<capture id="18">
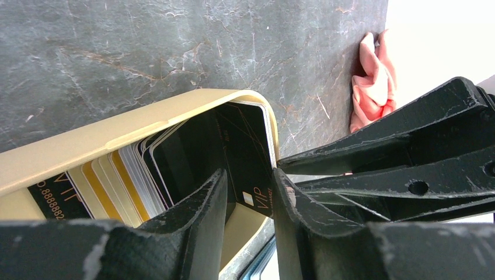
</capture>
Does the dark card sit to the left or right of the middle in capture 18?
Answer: left
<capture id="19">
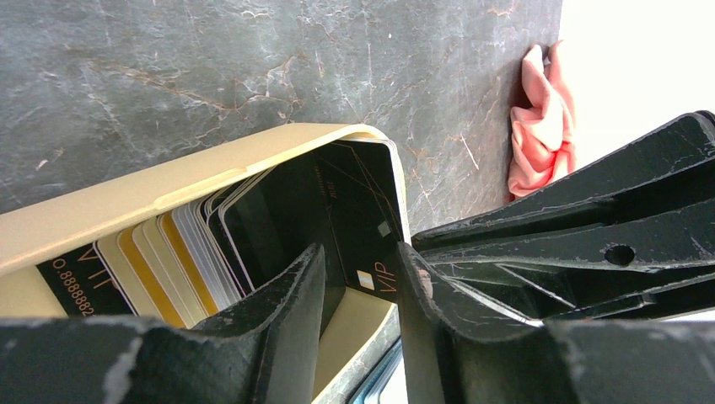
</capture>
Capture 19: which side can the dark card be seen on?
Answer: left
